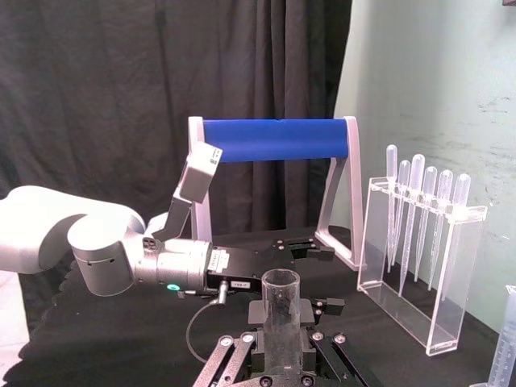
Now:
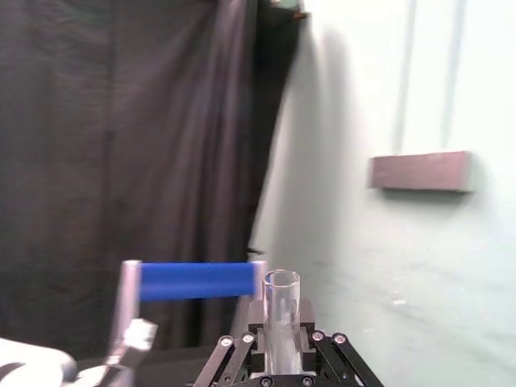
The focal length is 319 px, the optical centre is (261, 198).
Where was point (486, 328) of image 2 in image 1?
out of view
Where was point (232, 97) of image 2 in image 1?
out of view
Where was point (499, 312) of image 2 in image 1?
out of view
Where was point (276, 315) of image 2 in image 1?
moved
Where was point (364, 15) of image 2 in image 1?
out of view
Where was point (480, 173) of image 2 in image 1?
out of view
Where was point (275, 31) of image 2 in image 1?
out of view
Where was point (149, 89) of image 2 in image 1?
out of view
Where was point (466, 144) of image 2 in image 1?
out of view
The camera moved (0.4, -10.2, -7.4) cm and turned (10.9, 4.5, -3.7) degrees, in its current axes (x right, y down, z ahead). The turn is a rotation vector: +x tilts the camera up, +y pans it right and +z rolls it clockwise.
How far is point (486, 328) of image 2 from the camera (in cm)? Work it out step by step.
Same point in image 1: out of view, so can't triangulate
Estimated depth ≈ 66.1 cm
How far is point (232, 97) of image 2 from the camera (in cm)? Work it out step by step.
Same point in image 1: out of view, so can't triangulate
Estimated depth ≈ 109.8 cm
